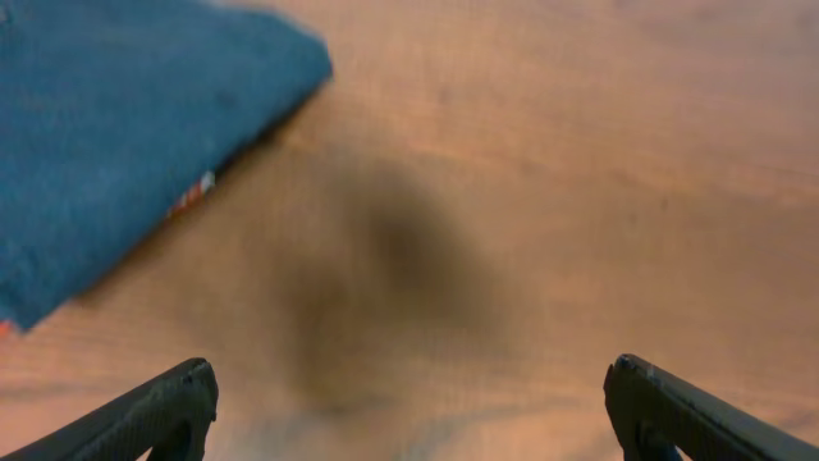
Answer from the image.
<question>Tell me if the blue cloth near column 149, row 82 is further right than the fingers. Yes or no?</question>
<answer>No.</answer>
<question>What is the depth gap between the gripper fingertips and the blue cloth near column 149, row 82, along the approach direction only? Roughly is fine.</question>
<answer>19 cm.</answer>
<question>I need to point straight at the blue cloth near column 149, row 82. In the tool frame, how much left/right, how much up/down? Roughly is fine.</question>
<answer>Left by 16 cm, up by 4 cm.</answer>
